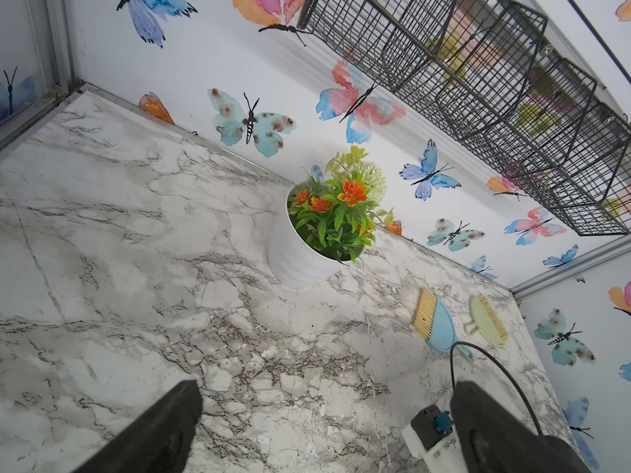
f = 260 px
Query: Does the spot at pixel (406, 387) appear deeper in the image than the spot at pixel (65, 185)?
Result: Yes.
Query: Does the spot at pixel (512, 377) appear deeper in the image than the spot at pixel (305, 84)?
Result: Yes.
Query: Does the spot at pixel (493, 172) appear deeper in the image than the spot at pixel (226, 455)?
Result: Yes.
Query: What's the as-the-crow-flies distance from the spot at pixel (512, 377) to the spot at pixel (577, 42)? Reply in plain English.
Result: The distance is about 58.7 cm.
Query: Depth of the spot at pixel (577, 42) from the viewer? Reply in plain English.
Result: Close to 35.1 cm.
